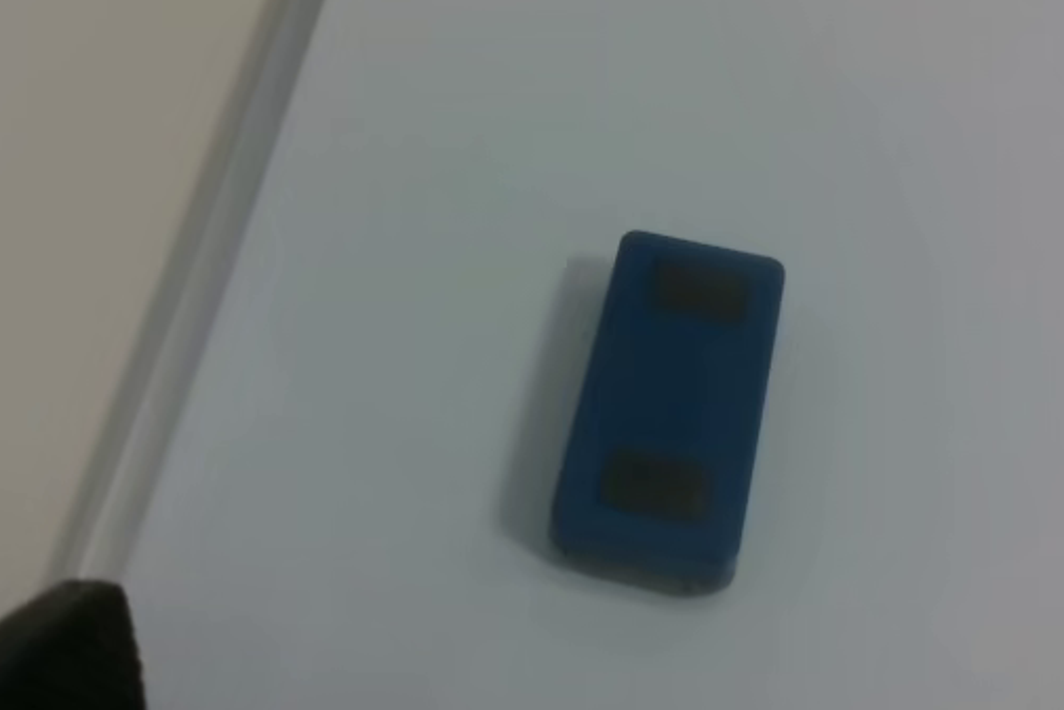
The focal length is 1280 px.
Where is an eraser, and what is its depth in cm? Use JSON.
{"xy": [666, 416], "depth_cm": 38.7}
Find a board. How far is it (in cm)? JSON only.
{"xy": [947, 140], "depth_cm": 46.7}
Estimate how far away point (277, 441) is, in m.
0.410
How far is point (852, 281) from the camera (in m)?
0.439
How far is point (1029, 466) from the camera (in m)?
0.409
